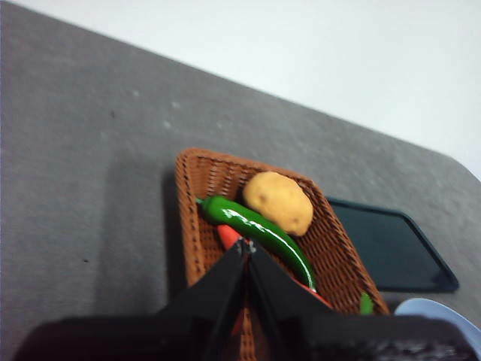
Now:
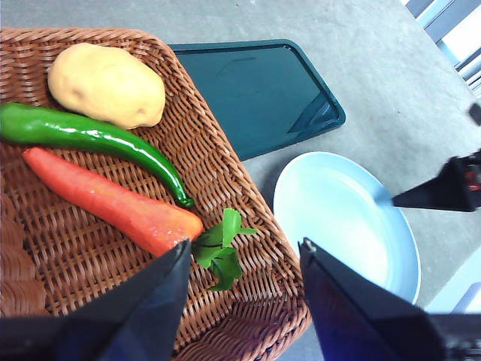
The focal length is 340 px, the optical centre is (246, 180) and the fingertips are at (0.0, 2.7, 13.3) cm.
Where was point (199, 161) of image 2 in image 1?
[333, 268]
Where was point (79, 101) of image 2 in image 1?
[261, 203]
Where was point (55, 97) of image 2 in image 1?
[246, 198]
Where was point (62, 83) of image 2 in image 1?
[254, 190]
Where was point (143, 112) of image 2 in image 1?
[297, 222]
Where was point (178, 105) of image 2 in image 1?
[320, 225]
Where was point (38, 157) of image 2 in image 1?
[227, 230]
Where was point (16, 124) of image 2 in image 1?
[217, 207]
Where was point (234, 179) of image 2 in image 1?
[362, 287]
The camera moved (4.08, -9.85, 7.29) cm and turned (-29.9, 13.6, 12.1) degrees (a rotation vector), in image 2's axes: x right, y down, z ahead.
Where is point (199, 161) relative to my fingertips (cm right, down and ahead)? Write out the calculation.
In image 1: (333, 268)
Lens distortion: small
Without the rotation = (333, 268) rotated by (29.9, -13.6, -12.1) degrees = (247, 75)
Parallax in y = 75 - 161 = -86 px
Pixels from centre = 75 - 180 = -105 px
Depth = (focal length · move down - pixels from centre · move ahead) / parallax = (340 · (-9.85) - (-105) · 7.29) / (-86) = (-3349 - (-765.45)) / (-86) = -2583.55 / (-86) = 30.0 cm
Right of the camera = (x - centre x) · depth / focal length = (199 - 246) · 30.0 / 340 = -4.1 cm
Down from the camera = (y - centre y) · depth / focal length = (161 - 180) · 30.0 / 340 = -1.7 cm
Offset = (right, down, depth) - fingertips = (-4.1, -1.7, 30.0) - (0.0, 2.7, 13.3) = (-4.1, -4.4, 16.7) cm
Between the fingers? no
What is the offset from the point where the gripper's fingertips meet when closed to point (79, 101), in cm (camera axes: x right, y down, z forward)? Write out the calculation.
In image 1: (261, 203)
Lens distortion: small
Without the rotation = (261, 203) rotated by (29.9, -13.6, -12.1) degrees = (159, 18)
Parallax in y = 18 - 101 = -83 px
Pixels from centre = 18 - 180 = -162 px
Depth = (focal length · move down - pixels from centre · move ahead) / parallax = (340 · (-9.85) - (-162) · 7.29) / (-83) = (-3349 - (-1180.98)) / (-83) = -2168.02 / (-83) = 26.1 cm
Right of the camera = (x - centre x) · depth / focal length = (79 - 246) · 26.1 / 340 = -12.8 cm
Down from the camera = (y - centre y) · depth / focal length = (101 - 180) · 26.1 / 340 = -6.1 cm
Offset = (right, down, depth) - fingertips = (-12.8, -6.1, 26.1) - (0.0, 2.7, 13.3) = (-12.8, -8.8, 12.8) cm
Between the fingers? no
